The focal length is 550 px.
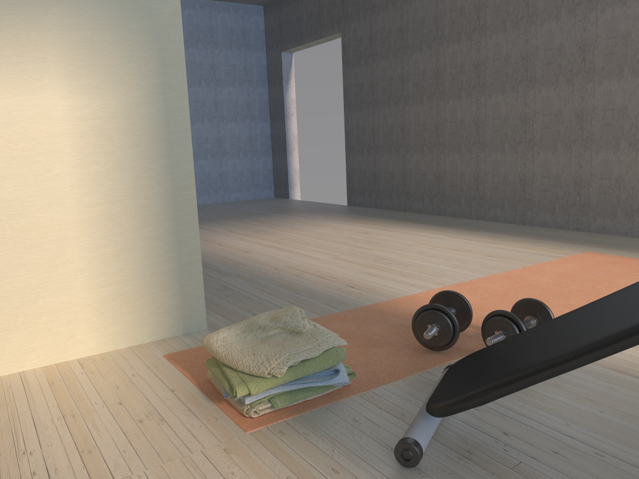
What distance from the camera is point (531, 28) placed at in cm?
444

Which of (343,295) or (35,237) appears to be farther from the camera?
(343,295)

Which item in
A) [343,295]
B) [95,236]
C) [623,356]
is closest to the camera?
[623,356]

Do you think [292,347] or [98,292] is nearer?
[292,347]

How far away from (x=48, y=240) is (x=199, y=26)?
20.5ft

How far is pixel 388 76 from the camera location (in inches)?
234

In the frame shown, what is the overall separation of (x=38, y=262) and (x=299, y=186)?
20.5 feet

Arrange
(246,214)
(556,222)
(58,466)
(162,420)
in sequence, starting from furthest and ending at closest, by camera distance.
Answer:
(246,214) > (556,222) > (162,420) > (58,466)

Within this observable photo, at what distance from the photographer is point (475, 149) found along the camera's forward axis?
5.08 meters

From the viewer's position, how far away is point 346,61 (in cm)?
652

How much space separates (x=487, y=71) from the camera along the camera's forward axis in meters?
4.86

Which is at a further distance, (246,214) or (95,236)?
(246,214)

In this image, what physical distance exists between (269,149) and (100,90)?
20.7 feet

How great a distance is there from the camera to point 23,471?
1360 millimetres

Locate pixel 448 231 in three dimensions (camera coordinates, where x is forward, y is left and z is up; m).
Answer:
(4.63, -1.08, 0.07)

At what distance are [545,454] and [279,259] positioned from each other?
259 cm

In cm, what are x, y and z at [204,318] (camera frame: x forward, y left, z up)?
(236, 49, -34)

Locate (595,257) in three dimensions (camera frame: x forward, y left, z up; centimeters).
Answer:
(340, -170, -11)

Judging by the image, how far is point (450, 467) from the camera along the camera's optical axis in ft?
4.25

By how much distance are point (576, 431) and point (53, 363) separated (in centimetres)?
176

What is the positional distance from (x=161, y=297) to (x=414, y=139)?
13.3 ft

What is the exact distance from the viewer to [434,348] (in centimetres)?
199

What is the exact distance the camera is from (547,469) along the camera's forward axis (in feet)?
4.17
